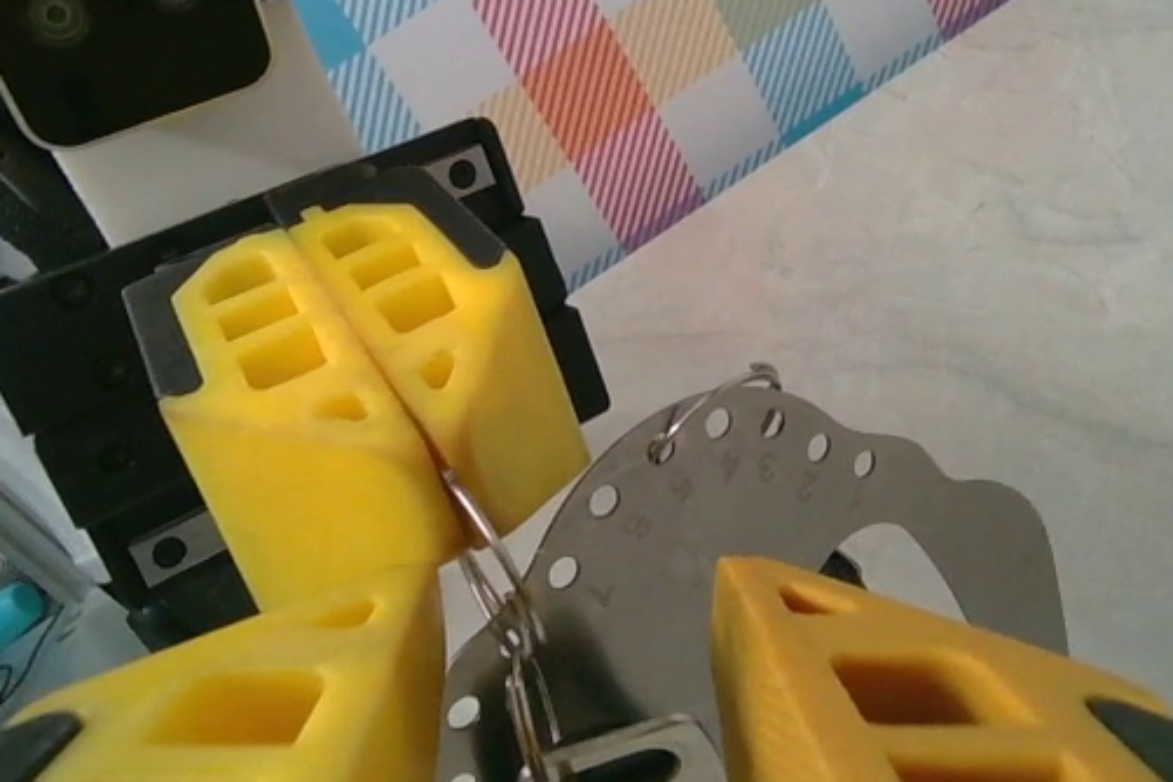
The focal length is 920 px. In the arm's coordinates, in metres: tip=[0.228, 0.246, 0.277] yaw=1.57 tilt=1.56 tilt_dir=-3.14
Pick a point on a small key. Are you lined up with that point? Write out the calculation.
Small key: at (698, 771)
Spot straight below the gripper: (674, 743)
Gap right in the picture ≈ 0.000 m
Gap up in the picture ≈ 0.002 m
Picture right, in the arm's axes = (cos(yaw), sin(yaw)) = (cos(1.57), sin(1.57)) = (0.001, 1.000)
Picture up, in the arm's axes = (-sin(yaw), cos(yaw)) = (-1.000, 0.001)
Move = gap right * picture right + gap up * picture up = 0.000 * (0.001, 1.000) + 0.002 * (-1.000, 0.001) = (-0.002, 0.000) m
New position = tip + move = (0.228, 0.246) + (-0.002, 0.000) = (0.226, 0.246) m
Length of the move = sqrt((-0.002)^2 + 0.000^2) = 0.002 m
Lined up (within 0.02 m)? 0.002 < 0.02, so yes
